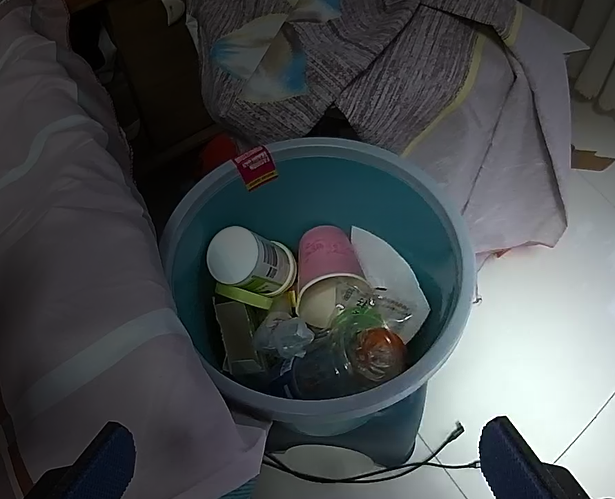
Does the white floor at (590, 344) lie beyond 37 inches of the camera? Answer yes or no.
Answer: No
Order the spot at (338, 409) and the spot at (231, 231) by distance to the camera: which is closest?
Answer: The spot at (338, 409) is closer to the camera.
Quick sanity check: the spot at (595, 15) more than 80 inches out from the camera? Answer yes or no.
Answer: No
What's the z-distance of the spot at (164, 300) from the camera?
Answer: Estimated at 8.5 inches.
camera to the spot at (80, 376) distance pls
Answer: Roughly 7.1 inches from the viewpoint.
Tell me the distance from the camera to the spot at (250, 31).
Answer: Looks like 16.0 inches.
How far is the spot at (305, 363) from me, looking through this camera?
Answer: Close to 12.7 inches.
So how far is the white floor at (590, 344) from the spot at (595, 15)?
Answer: 39.3 inches or so.
